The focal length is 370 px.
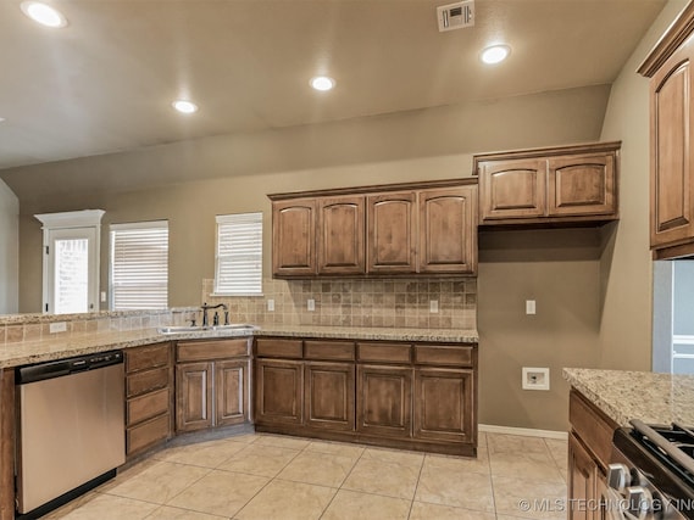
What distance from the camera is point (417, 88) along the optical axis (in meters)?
2.98

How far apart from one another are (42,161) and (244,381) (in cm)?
407

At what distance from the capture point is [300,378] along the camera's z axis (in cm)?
329

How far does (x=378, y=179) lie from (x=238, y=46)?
5.58ft

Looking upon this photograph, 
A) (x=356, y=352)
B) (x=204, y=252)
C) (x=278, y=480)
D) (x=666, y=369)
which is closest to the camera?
(x=666, y=369)

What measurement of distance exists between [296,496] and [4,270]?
556 centimetres

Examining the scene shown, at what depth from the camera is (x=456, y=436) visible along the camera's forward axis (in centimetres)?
288

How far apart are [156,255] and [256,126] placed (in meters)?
2.15

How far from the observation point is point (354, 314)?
3.81 meters

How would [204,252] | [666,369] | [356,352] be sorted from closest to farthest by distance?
[666,369], [356,352], [204,252]

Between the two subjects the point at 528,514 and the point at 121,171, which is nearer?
the point at 528,514

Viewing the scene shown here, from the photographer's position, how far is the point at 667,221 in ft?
4.89

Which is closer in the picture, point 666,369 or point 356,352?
point 666,369

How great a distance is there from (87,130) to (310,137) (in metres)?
2.34

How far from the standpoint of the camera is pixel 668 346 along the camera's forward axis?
2168mm

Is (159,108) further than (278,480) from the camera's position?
Yes

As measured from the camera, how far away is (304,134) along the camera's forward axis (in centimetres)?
373

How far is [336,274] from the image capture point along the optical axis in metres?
3.52

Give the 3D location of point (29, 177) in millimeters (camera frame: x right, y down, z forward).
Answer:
(-4280, -1121, 5065)

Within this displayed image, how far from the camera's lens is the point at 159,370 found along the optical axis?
9.82 feet

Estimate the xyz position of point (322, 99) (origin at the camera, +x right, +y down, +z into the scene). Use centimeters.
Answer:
(-21, -138, 318)

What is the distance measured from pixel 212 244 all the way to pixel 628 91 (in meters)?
4.09

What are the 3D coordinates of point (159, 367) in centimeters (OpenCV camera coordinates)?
(-150, 86, 299)
